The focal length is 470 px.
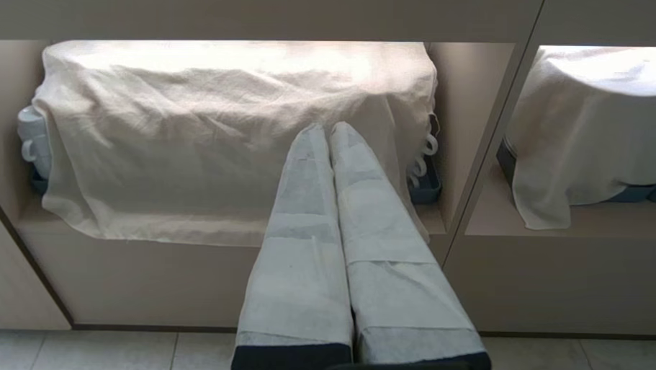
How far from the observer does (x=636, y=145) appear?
0.864 meters

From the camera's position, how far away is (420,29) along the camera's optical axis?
57.9 centimetres

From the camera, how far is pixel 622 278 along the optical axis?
1010 millimetres

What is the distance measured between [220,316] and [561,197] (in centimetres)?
76.1

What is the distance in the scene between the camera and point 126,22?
54.5cm

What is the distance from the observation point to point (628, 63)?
859 millimetres

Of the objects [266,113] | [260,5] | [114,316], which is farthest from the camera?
[114,316]

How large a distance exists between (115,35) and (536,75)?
71.1 cm

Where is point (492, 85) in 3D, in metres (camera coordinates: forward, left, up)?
(0.684, -0.234, 0.143)

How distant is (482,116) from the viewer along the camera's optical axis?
2.368 ft

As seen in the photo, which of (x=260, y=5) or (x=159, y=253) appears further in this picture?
(x=159, y=253)

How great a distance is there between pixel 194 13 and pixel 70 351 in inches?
36.79

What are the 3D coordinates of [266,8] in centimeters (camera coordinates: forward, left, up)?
(54.3, 7.3, 21.0)

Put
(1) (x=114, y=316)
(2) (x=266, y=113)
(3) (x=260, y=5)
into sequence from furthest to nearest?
(1) (x=114, y=316)
(2) (x=266, y=113)
(3) (x=260, y=5)

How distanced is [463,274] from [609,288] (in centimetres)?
32.4

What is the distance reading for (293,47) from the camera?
35.39 inches

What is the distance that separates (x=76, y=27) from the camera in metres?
0.545

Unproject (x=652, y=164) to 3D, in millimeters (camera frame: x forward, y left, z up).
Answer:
(894, -585, 39)

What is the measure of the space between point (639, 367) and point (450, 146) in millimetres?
782

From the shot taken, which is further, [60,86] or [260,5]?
[60,86]

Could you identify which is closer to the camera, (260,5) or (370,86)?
(260,5)

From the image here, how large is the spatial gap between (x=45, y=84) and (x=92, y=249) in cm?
32.9

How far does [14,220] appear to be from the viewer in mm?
826
